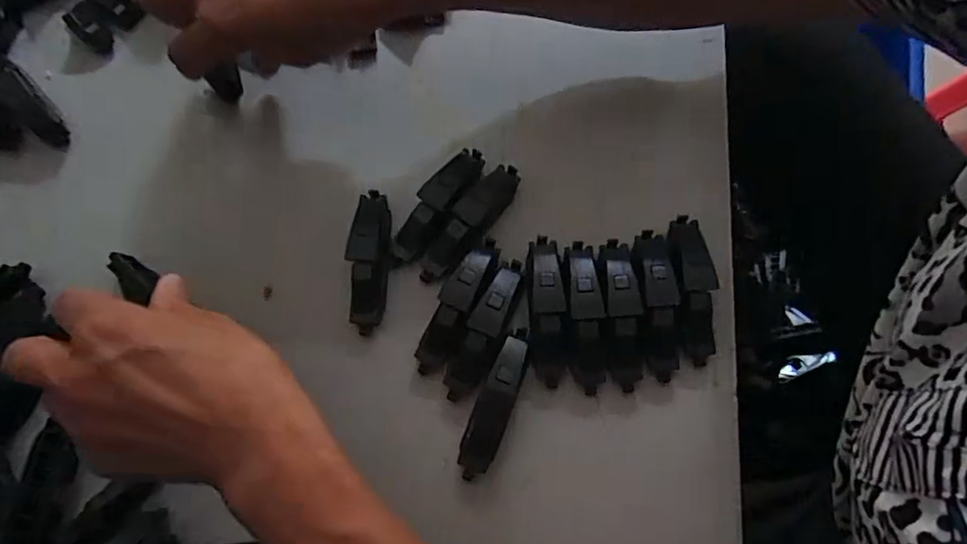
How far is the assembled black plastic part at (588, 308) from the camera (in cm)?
31.9
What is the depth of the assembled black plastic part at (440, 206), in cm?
33.7
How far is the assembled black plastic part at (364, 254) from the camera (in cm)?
33.1
